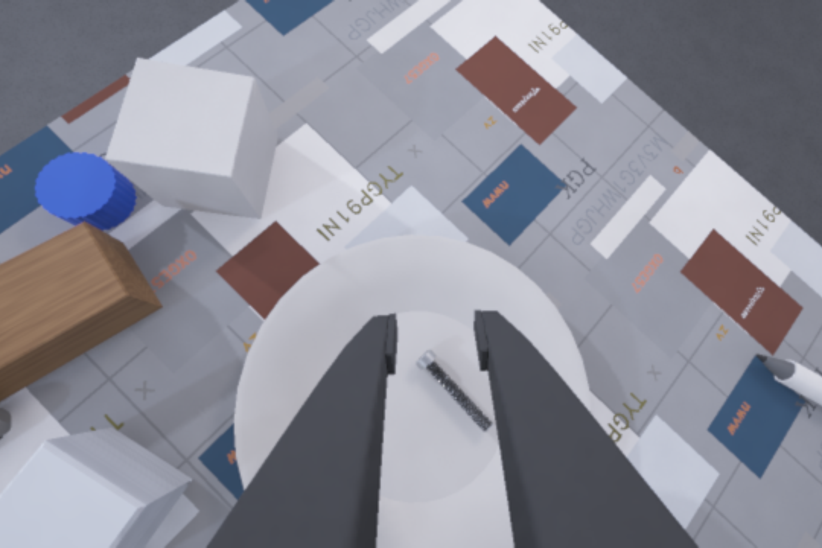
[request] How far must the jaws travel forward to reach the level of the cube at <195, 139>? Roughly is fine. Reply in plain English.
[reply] The remaining forward travel before the fingers are even with the cube at <195, 139> is 5 cm.
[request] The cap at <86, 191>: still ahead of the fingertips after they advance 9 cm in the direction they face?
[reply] No.
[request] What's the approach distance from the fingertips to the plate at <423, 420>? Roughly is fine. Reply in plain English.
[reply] The forward distance from the fingertips along the gripper's pointing direction to the plate at <423, 420> is 1 cm.
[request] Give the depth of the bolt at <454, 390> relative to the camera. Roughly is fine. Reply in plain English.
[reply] From the look of it, the bolt at <454, 390> is 18 cm from the camera.
